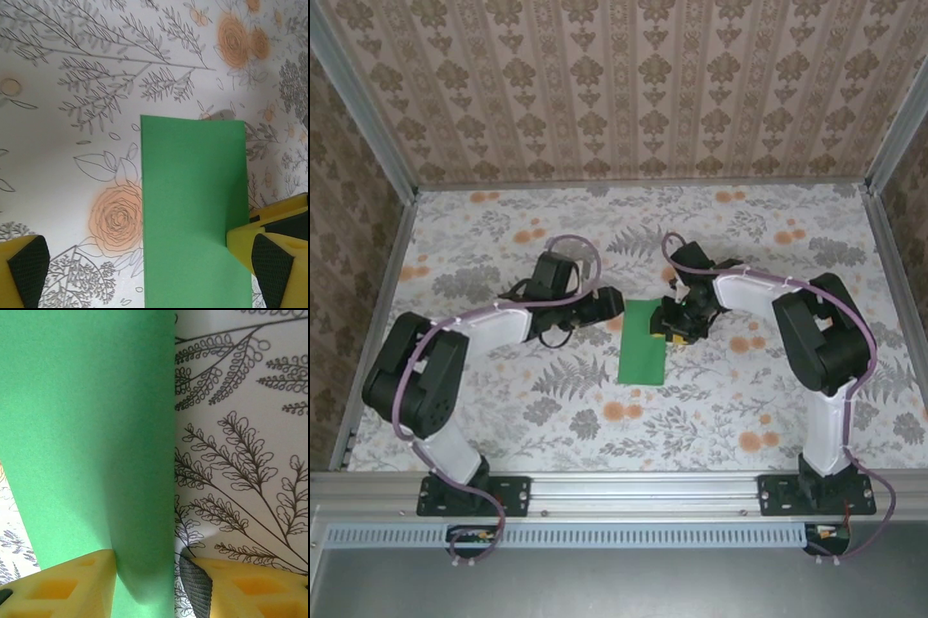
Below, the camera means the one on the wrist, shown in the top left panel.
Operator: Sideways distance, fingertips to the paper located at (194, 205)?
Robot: The side-to-side move that centers the gripper on the paper located at (194, 205) is 3.3 centimeters right.
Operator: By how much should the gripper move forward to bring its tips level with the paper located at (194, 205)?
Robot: The gripper's remaining advance to be level with the paper located at (194, 205) is 7.4 centimeters.
